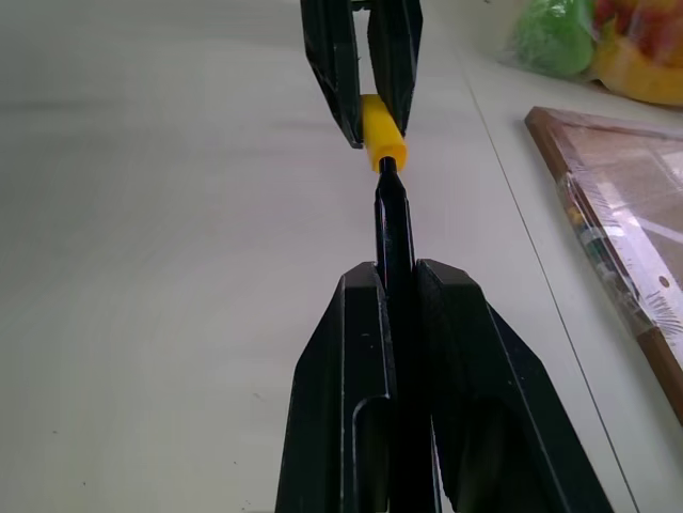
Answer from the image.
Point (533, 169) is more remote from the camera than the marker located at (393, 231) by 261 mm.
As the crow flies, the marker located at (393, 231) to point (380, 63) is 79 mm.
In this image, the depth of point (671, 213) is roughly 348 mm.
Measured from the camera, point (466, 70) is 438 mm away.
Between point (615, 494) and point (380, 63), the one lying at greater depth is point (615, 494).
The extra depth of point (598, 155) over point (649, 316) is 97 mm.
